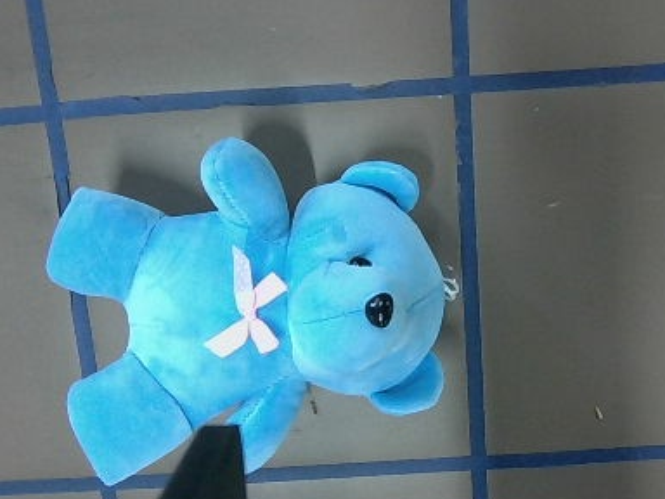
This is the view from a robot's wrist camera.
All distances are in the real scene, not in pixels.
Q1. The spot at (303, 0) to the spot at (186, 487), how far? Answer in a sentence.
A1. The 3D distance between the spot at (303, 0) and the spot at (186, 487) comes to 381 mm.

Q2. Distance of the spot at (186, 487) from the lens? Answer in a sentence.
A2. The camera sees the spot at (186, 487) at a depth of 128 mm.

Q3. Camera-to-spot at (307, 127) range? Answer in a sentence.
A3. The distance between the lens and the spot at (307, 127) is 472 mm.

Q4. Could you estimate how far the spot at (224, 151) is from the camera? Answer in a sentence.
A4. The camera sees the spot at (224, 151) at a depth of 419 mm.

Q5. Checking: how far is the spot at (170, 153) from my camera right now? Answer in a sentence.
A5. The range from the camera to the spot at (170, 153) is 483 mm.

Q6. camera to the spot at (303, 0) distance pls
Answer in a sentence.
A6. Relative to the camera, the spot at (303, 0) sits at a depth of 464 mm.

